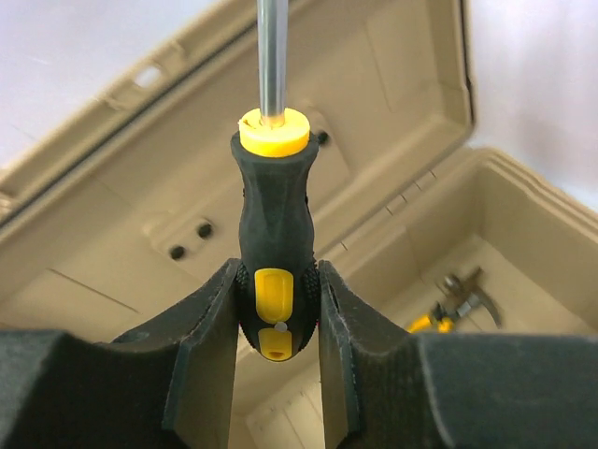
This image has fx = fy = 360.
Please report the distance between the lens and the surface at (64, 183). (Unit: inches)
8.3 in
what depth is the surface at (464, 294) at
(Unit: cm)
45.1 cm
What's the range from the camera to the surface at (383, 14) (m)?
0.276 m
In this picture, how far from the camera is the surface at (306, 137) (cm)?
9.6 cm
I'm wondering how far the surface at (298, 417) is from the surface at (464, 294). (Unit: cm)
26.6 cm
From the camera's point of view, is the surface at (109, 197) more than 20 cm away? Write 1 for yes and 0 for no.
1
